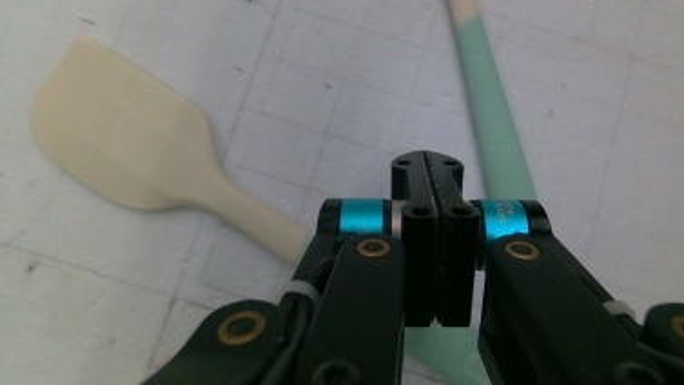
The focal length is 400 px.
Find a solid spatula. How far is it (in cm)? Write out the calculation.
Position in the image: (117, 153)
Endpoints: (147, 209), (204, 117)
Span in pixels = √((204 - 147)² + (209 - 117)²) = 108 px
True span ≈ 3.6 cm
Distance from the camera = focal length · true span / span in pixels = 400 · 3.6 / 108 = 13.3 cm
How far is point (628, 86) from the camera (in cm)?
13.7
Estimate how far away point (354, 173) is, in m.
0.132
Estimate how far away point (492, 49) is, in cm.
13.8
